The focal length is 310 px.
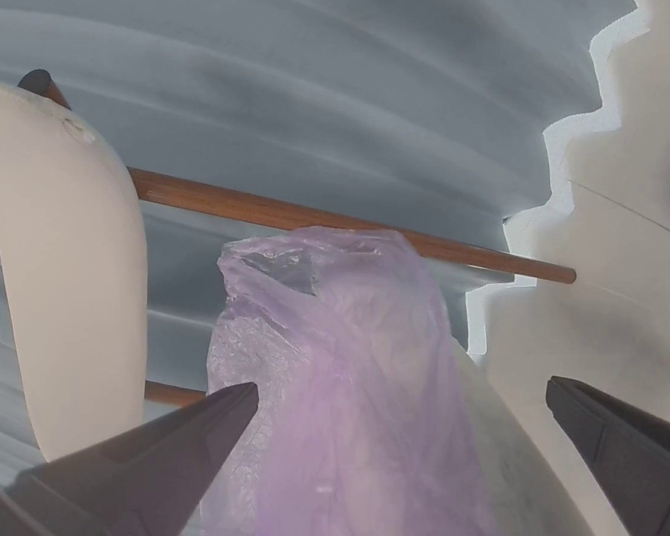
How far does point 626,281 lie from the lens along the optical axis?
1.104ft

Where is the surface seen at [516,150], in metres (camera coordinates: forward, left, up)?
(0.445, -0.303, 0.198)

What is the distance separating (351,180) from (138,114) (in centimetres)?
34.4

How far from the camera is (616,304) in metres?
0.349

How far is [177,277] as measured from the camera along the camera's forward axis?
20.19 inches

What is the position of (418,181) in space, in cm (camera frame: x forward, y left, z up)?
(51.0, -14.1, 14.9)

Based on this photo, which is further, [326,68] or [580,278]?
[580,278]

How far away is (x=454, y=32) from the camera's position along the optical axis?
0.348 m

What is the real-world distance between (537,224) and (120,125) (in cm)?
73.7

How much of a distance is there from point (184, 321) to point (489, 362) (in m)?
0.591

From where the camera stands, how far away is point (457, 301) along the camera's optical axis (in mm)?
648

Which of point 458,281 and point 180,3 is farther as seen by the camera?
point 458,281

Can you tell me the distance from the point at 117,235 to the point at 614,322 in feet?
2.039

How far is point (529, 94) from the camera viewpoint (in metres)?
0.414

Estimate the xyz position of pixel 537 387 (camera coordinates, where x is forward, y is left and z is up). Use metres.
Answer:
(0.467, -0.348, -0.225)

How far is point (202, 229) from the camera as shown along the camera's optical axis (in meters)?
0.519

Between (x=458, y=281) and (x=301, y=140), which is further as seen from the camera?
(x=458, y=281)

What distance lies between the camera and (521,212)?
0.534 meters

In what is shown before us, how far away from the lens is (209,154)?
424 mm

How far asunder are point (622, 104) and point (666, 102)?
0.086 metres

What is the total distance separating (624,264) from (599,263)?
1.79 inches
